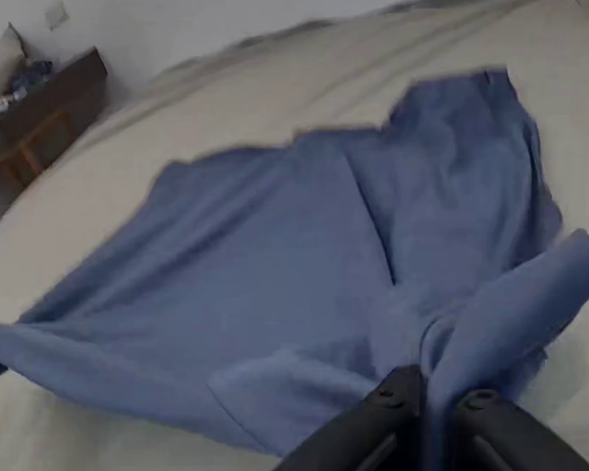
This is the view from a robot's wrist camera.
Input: Looking at this photo, what's the depth of the surface at (110, 34), in mm?
Output: ~1613 millimeters
Input: Find the distance between the surface at (425, 166) and the camera. (Unit: mm)
Output: ~416 millimeters
Input: The surface at (422, 110) — depth, in mm?
Output: ~514 millimeters
Input: Work out how far the surface at (215, 55) is from the camera's viewpoint. (Unit: mm)
Output: ~1460 millimeters
Input: need distance the surface at (270, 267) to the surface at (386, 263)
(Unit: mm)
Output: ~125 millimeters
